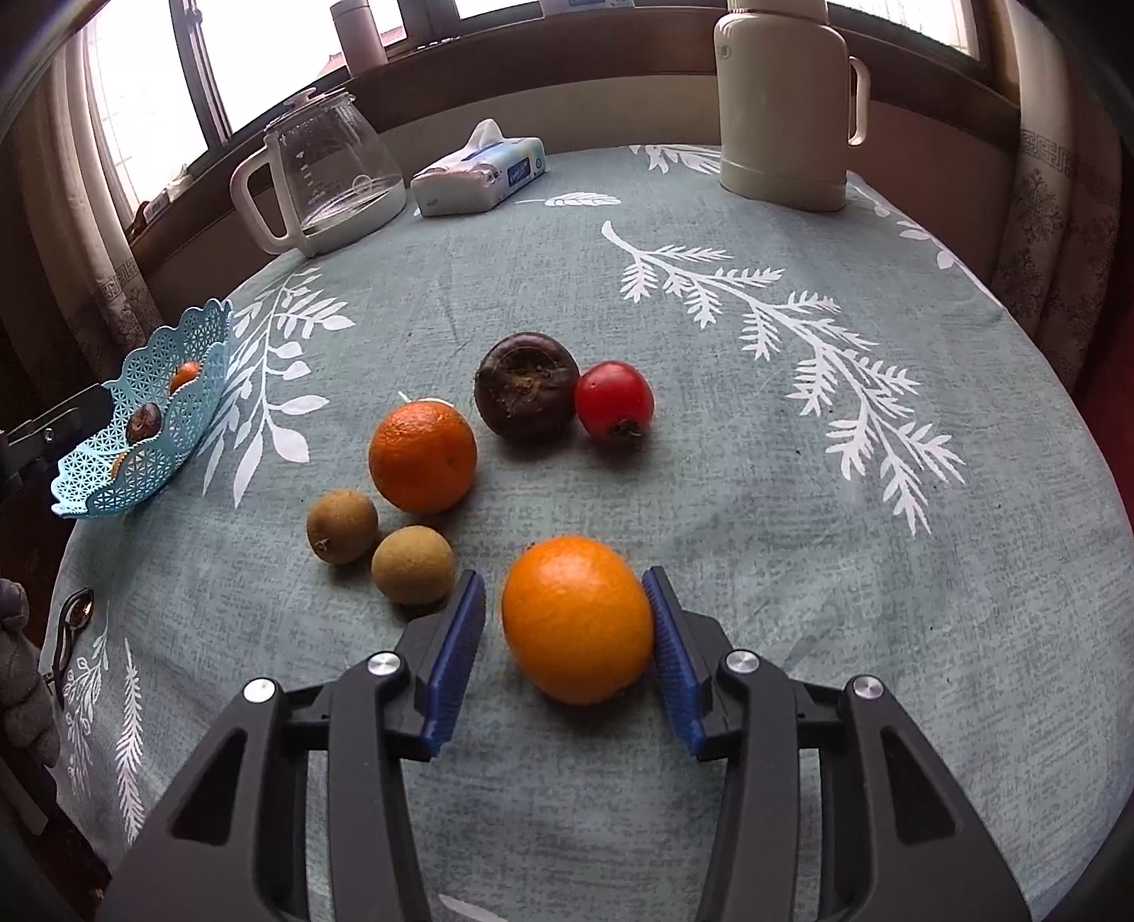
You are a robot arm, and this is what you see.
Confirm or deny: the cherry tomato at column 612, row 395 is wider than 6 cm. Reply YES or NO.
NO.
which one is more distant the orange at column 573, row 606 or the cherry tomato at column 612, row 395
cherry tomato
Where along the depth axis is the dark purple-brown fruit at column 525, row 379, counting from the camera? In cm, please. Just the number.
16.0
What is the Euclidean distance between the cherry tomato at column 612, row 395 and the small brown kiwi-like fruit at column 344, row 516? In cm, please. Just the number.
10.2
